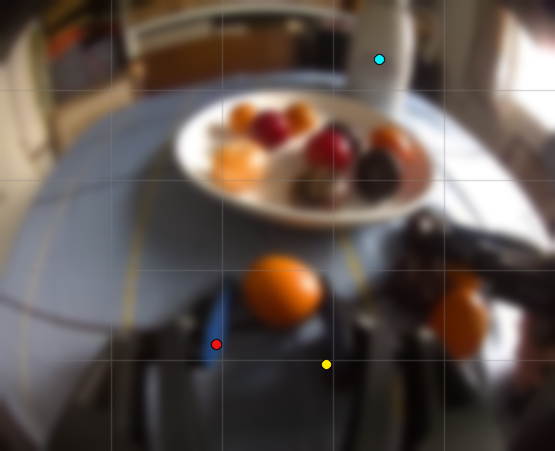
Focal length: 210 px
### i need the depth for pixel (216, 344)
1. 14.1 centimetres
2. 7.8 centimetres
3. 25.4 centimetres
2

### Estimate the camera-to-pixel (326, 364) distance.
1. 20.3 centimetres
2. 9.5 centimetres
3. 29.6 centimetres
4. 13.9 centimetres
2

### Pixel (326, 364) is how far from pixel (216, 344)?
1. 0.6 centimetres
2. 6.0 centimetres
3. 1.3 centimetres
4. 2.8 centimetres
2

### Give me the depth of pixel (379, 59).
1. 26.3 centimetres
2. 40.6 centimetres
1

